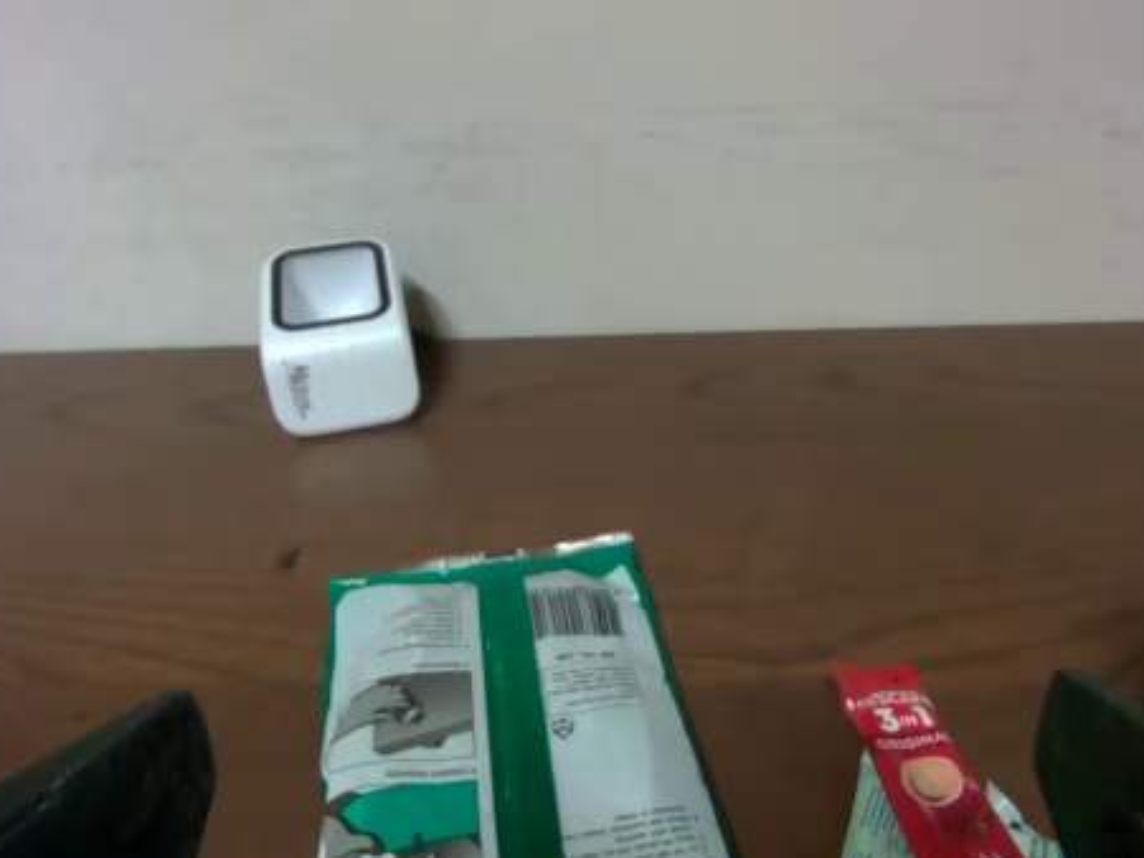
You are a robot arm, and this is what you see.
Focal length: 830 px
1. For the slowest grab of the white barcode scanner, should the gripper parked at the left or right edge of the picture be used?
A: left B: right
B
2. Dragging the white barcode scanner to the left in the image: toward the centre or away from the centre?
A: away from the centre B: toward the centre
A
